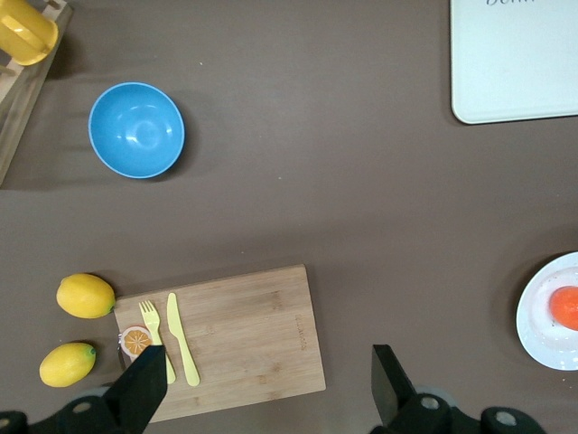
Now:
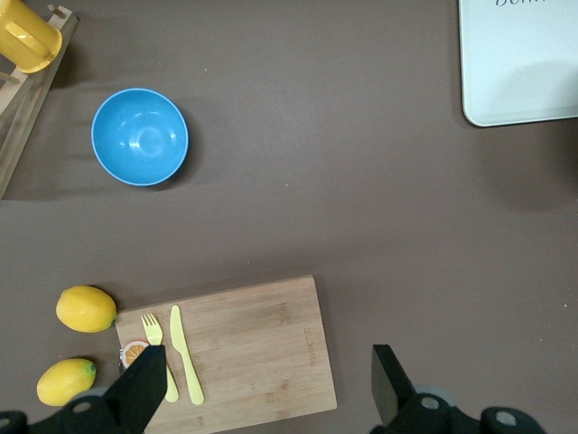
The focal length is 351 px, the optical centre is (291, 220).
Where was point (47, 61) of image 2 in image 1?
[43, 53]
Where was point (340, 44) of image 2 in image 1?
[333, 40]
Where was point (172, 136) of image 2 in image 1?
[169, 129]
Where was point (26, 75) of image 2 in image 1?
[22, 67]
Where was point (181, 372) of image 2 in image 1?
[177, 356]
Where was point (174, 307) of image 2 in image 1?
[171, 295]
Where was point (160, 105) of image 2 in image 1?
[156, 99]
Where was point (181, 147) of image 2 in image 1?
[178, 140]
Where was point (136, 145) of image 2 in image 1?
[133, 138]
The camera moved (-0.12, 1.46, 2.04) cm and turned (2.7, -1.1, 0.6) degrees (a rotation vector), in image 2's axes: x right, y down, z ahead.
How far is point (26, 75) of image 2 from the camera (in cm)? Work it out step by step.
In image 1: (22, 67)
Lens distortion: small
With the camera's turn undone = (22, 67) rotated by (-2.7, 1.1, -0.6) degrees = (36, 91)
Shift in y = 91 − 75 = 16 px
Pixels from centre = 91 − 220 = -129 px
Depth = (focal length × move down − pixels from centre × move ahead) / shift = (351 × 1.46 − (-129) × 2.04) / 16 = (512.46 − (-263.16)) / 16 = 775.62 / 16 = 48.5 cm
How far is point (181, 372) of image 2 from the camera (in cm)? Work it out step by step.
In image 1: (177, 356)
Lens distortion: small
With the camera's turn undone = (177, 356) rotated by (-2.7, 1.1, -0.6) degrees = (184, 376)
Shift in y = 376 − 372 = 4 px, too small to triangulate
Depth ≈ 57.1 cm
